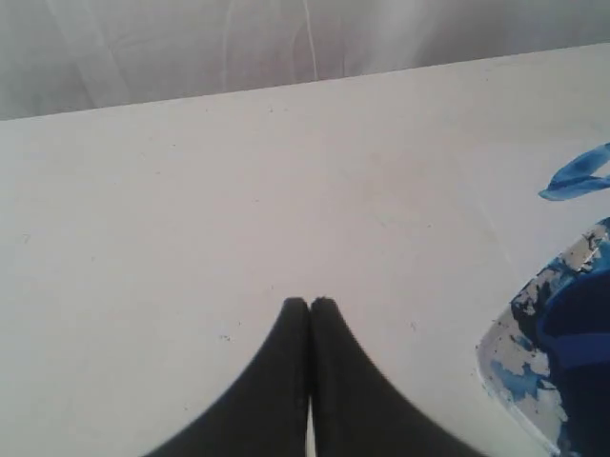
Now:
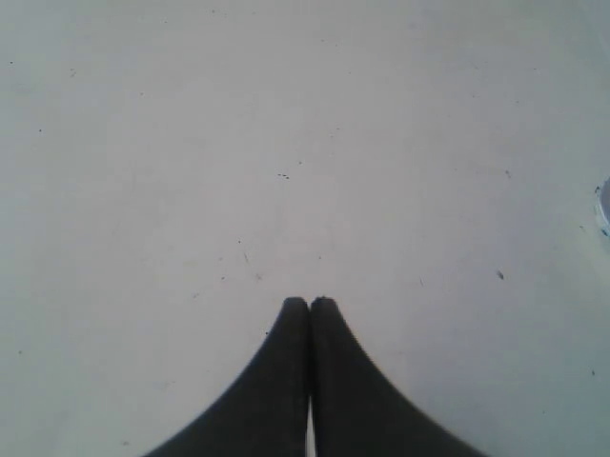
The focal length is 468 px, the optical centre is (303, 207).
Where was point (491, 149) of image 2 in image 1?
[397, 306]
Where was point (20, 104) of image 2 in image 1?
out of view
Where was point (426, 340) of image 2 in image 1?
out of view
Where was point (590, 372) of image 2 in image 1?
out of view
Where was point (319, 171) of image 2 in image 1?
[256, 334]
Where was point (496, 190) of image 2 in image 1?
[402, 346]
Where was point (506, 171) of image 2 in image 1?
[410, 327]
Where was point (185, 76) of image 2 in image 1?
[133, 240]
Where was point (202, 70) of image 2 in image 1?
[149, 233]
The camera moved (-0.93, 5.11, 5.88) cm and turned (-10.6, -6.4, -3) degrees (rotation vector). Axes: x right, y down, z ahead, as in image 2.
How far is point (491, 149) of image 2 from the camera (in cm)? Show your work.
In image 1: (397, 306)
Lens distortion: small
With the camera's turn undone = (397, 306) rotated by (10.6, 6.4, 3) degrees = (447, 226)
Parallax in y = 226 − 149 = 77 px
Pixels from centre = 226 − 207 = 19 px
Depth = (focal length × move down − pixels from centre × move ahead) / parallax = (468 × 5.11 − 19 × 5.88) / 77 = (2391.48 − 111.72) / 77 = 2279.76 / 77 = 29.6 cm
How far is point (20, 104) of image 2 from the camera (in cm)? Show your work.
In image 1: out of view, so can't triangulate
Depth ≈ 40.3 cm
